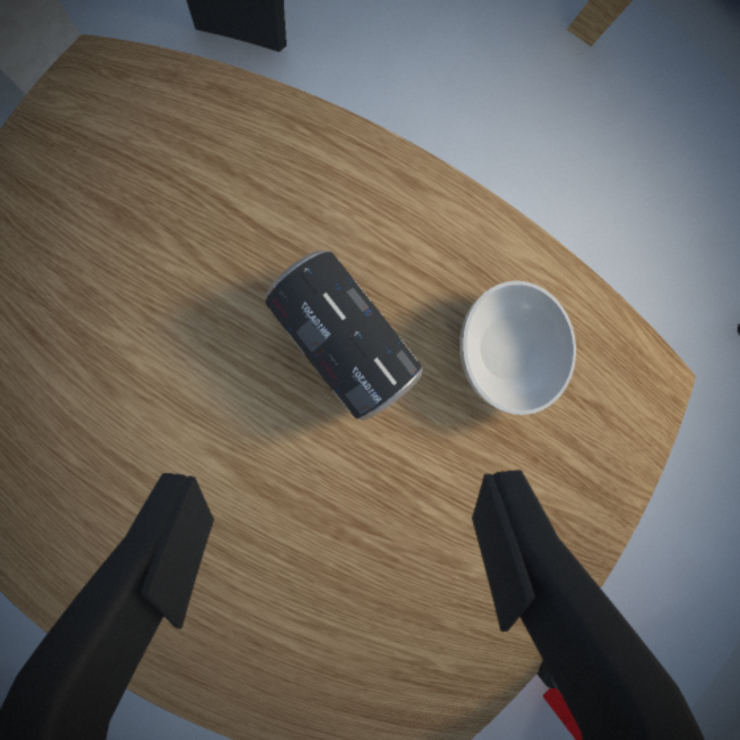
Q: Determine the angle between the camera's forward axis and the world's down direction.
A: 7 deg.
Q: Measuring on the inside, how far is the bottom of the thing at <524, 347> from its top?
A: 33 millimeters.
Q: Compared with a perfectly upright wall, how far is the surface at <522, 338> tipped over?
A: 88 deg.
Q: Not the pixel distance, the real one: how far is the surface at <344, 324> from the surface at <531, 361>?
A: 194 millimeters.
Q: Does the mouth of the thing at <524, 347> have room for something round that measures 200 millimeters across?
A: No.
